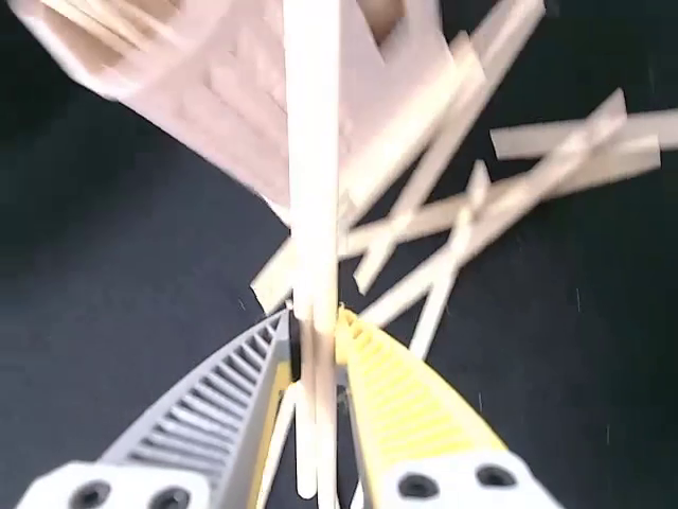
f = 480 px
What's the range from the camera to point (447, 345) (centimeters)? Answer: 26.7 cm.
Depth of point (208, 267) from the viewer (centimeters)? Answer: 33.3 cm.
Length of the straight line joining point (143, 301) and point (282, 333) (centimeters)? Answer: 25.9 cm.
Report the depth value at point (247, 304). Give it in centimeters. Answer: 31.5 cm.
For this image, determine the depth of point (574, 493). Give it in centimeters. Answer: 22.9 cm.
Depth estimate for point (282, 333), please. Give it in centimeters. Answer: 11.4 cm.
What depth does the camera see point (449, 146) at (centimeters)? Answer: 29.9 cm.
